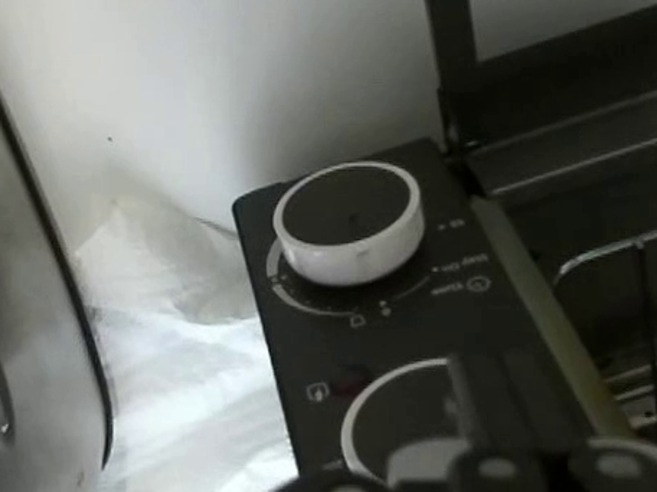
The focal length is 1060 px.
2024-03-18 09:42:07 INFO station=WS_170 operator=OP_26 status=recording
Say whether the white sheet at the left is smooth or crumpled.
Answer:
The white sheet is crumpled.
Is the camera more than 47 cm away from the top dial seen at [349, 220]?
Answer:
nope
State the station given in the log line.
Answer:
The station is WS_170.
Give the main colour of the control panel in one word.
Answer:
Black
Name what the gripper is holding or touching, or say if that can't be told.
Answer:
Can't tell; contact isn't clear
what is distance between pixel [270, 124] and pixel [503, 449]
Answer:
~23.5 cm
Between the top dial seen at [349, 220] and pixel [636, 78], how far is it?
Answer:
~11.5 cm
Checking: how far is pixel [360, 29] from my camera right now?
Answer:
~33.9 cm
